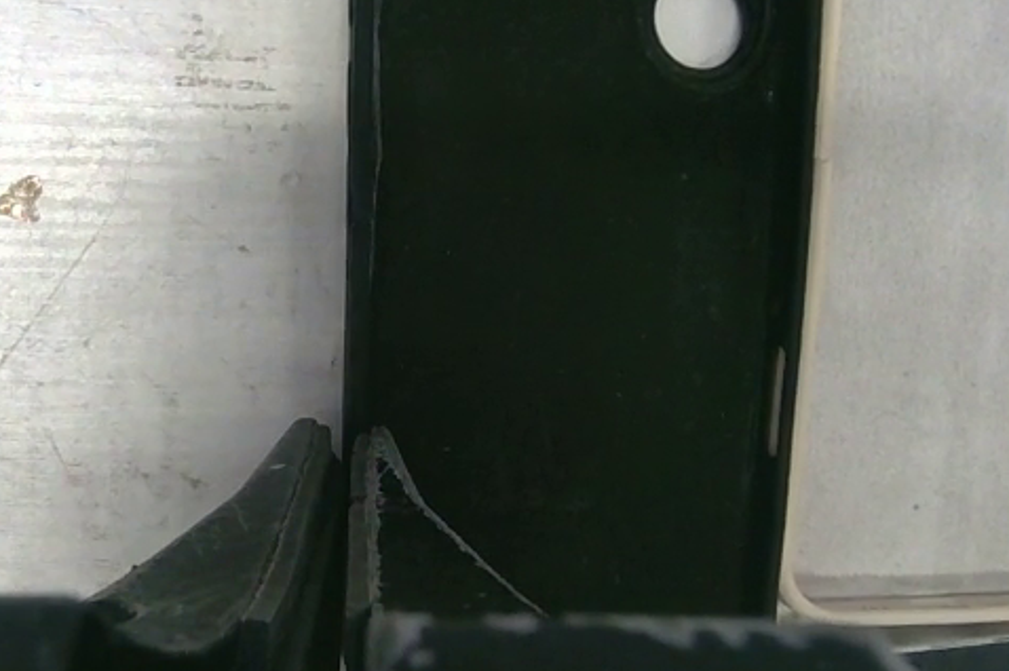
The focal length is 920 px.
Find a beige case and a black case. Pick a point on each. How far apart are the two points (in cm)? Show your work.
Beige case: pixel (1005, 136), depth ≈ 16.2 cm
Black case: pixel (583, 178), depth ≈ 14.9 cm
Difference across the image ≈ 8.0 cm
Depth difference = 16.2 - 14.9 = 1.3 cm
Distance = √(difference across the image² + depth difference²) = √(8.0² + 1.3²) = 8.1 cm
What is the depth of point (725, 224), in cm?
15.3
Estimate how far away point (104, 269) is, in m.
0.14
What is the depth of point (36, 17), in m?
0.14
